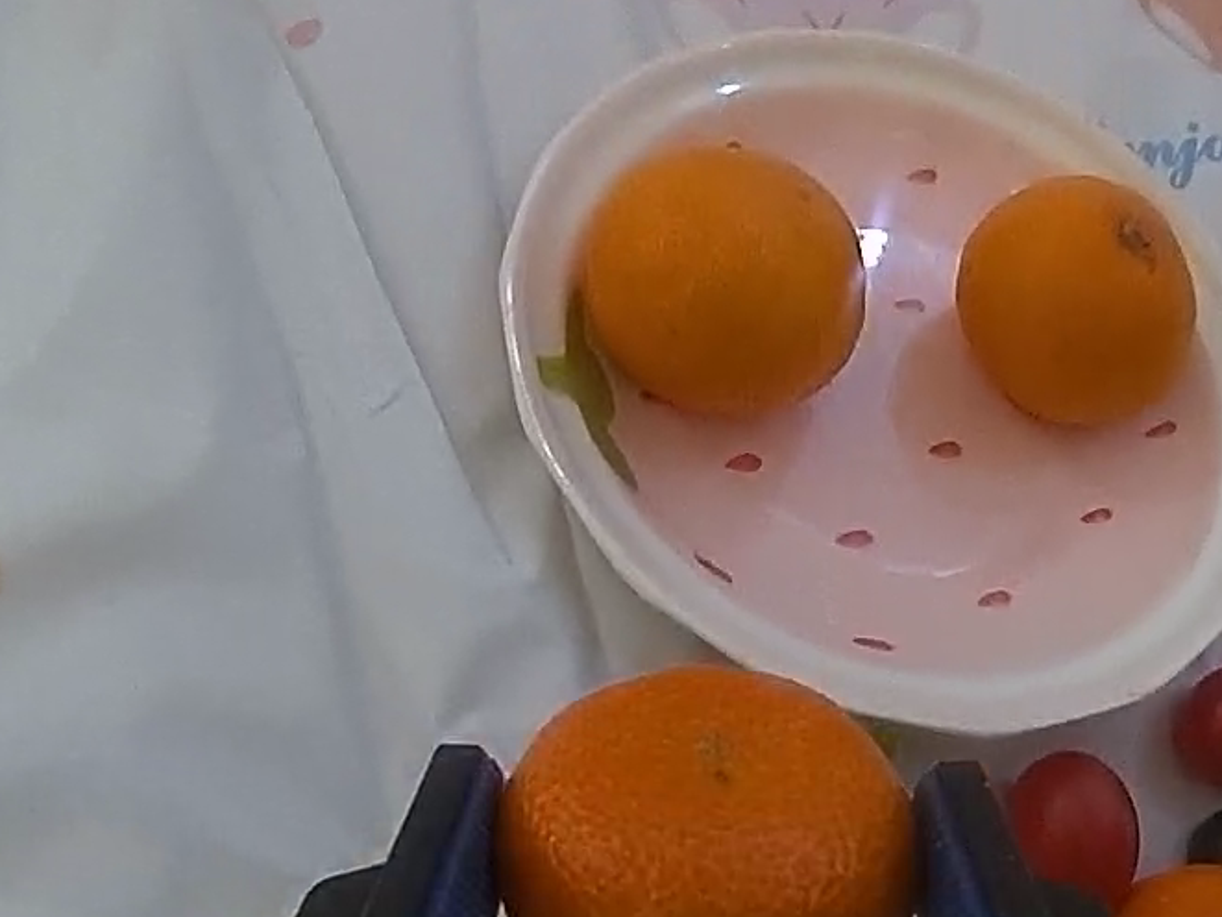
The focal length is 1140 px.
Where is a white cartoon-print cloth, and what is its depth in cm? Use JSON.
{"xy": [45, 507], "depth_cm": 20.1}
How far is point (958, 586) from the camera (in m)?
0.263
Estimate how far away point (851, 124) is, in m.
0.309
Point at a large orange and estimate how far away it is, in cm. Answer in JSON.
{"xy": [701, 842], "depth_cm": 10.3}
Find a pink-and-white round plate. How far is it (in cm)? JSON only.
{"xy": [938, 557], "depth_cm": 26.6}
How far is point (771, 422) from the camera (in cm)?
27.3
